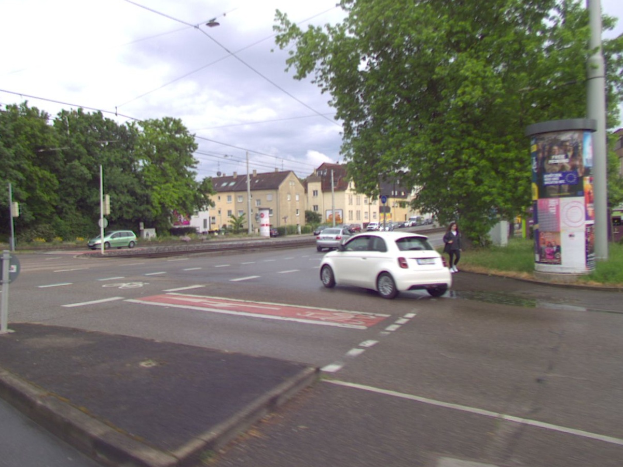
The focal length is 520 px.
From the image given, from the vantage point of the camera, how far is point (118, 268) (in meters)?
19.7

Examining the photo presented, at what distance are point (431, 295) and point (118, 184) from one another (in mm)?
42880

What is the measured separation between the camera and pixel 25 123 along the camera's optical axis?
4023cm

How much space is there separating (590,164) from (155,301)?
11357 mm

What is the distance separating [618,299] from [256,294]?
7783 millimetres

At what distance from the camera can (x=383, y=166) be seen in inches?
787

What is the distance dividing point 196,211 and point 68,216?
1670 centimetres

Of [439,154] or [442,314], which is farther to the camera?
[439,154]

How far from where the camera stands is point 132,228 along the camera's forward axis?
175 ft

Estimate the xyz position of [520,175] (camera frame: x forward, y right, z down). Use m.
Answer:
(18.13, 6.72, -1.85)

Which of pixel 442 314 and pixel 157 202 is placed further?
pixel 157 202

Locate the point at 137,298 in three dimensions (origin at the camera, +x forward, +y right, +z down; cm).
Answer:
(1112, -386, 142)

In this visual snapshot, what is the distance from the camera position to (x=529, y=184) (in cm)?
1815

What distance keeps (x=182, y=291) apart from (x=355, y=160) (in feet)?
34.6

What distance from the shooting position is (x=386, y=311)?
33.6ft

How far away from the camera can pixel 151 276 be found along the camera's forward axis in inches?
636

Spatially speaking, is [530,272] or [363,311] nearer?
[363,311]

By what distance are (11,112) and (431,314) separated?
44.8 metres

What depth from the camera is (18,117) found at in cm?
4136

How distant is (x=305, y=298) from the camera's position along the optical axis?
1190cm

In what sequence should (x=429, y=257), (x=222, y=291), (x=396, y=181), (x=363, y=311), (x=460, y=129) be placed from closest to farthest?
(x=363, y=311) → (x=429, y=257) → (x=222, y=291) → (x=460, y=129) → (x=396, y=181)

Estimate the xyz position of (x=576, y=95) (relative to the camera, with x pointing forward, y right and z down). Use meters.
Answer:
(17.21, 7.98, -4.14)

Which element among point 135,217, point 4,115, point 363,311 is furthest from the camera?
point 135,217
